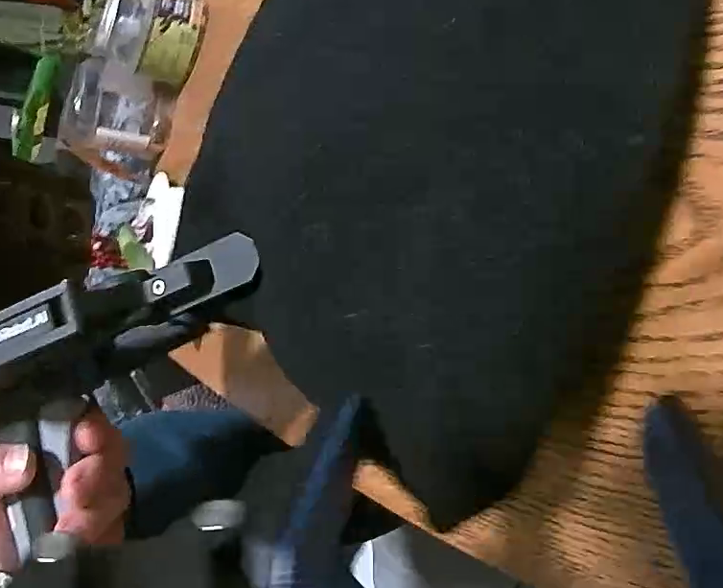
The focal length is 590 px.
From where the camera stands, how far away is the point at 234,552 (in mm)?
83

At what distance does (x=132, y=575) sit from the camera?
75 mm

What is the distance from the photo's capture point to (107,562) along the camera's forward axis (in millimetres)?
78

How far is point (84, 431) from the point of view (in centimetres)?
21.2

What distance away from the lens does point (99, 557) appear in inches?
3.15

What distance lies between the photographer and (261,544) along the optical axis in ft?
0.263
